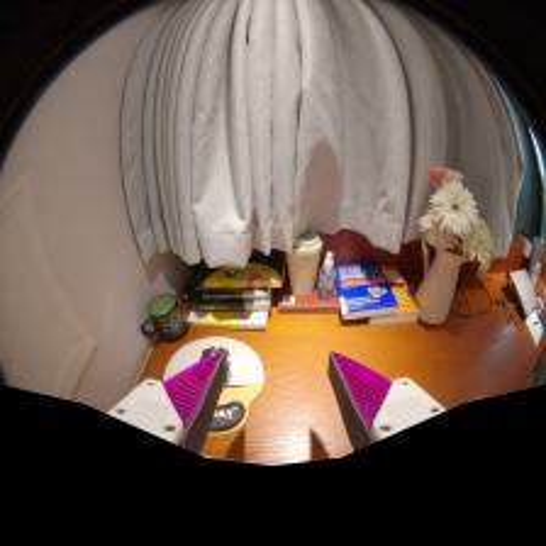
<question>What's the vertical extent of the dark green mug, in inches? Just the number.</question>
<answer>3.9</answer>
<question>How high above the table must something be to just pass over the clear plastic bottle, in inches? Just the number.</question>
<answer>5.6</answer>
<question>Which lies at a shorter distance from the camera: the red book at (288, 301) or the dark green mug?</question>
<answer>dark green mug</answer>
